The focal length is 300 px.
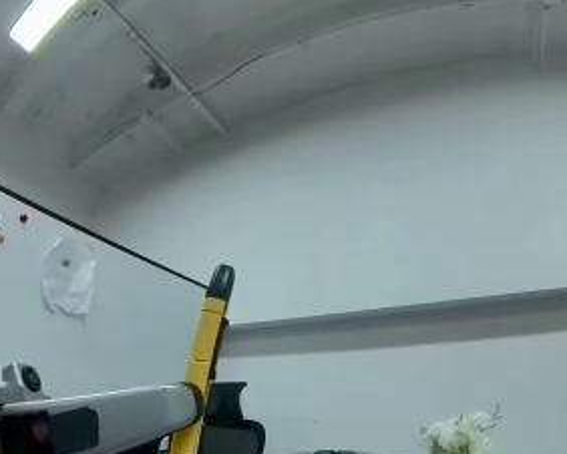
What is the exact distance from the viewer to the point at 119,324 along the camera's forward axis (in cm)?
118.1

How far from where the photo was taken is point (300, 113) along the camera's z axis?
6.943 ft

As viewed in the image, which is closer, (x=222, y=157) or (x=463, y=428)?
(x=463, y=428)

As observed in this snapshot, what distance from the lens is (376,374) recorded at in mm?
1174

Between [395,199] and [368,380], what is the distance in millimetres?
872

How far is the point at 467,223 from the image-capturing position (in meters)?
1.186

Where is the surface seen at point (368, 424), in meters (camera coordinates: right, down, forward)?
(0.351, 0.847, 1.078)

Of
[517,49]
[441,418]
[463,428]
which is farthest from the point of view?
[517,49]

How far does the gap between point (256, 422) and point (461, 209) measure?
1.235 m

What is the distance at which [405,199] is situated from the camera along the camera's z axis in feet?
4.582

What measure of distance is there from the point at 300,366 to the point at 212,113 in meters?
1.882

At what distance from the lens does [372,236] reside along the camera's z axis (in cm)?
138.2

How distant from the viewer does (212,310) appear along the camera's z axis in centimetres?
17.6

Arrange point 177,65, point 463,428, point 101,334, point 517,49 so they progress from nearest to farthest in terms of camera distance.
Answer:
1. point 463,428
2. point 101,334
3. point 517,49
4. point 177,65

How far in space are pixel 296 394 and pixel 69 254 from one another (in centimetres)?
115.5

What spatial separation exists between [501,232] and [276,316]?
110.7 cm

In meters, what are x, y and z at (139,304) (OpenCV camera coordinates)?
(-0.650, 0.318, 1.297)

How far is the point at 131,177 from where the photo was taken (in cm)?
294.0

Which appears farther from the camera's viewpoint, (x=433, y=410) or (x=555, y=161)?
(x=555, y=161)

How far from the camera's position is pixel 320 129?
1.931 m

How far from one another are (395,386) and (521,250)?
807mm

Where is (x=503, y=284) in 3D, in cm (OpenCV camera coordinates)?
(86.5, 19.0, 98.6)

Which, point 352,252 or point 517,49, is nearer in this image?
point 352,252
